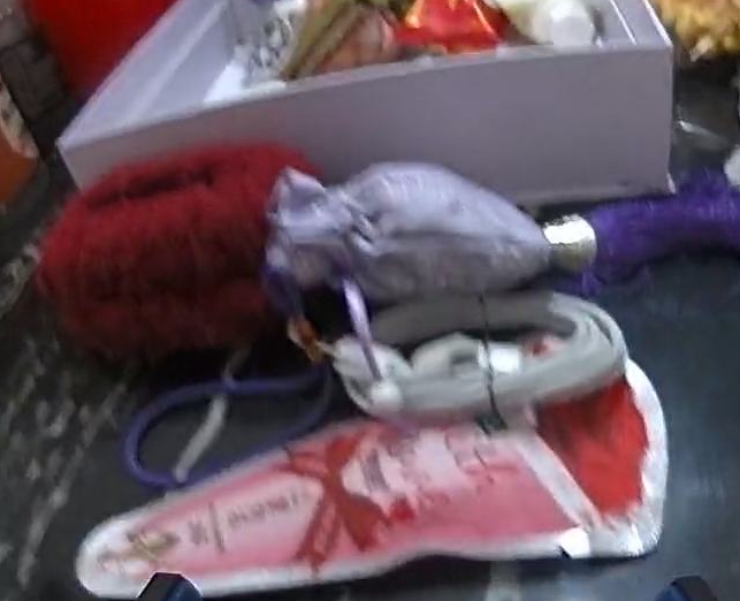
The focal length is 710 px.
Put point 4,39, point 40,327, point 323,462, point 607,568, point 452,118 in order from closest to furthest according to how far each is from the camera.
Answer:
point 607,568 → point 323,462 → point 452,118 → point 40,327 → point 4,39

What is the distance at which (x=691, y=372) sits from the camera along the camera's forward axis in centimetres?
17.7

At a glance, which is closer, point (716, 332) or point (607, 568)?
point (607, 568)

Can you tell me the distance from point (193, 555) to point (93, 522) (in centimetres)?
4.3

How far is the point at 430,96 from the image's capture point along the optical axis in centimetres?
22.2

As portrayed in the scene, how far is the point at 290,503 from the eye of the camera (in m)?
0.168

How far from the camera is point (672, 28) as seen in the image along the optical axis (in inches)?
11.55

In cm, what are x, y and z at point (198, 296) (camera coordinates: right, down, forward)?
(-5.0, -0.2, 20.5)

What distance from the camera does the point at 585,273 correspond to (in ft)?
0.686

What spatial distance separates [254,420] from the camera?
202 mm

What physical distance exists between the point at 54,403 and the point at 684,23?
0.305 meters

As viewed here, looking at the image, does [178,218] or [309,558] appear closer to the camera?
[309,558]

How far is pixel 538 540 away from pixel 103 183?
7.27 inches

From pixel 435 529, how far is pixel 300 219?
0.275ft

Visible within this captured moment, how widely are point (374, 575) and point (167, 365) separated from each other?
10.7 centimetres

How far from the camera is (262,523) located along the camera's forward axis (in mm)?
167

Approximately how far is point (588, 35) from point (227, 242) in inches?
8.07

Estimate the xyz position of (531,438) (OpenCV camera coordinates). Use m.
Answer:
(0.039, 0.033, 0.165)

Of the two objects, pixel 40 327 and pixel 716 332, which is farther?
pixel 40 327

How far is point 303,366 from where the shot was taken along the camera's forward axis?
0.212 m

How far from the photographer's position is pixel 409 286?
0.607 ft

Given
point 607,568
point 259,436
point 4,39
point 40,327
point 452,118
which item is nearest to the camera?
point 607,568

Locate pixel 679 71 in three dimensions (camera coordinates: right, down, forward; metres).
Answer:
(0.141, -0.110, 0.297)
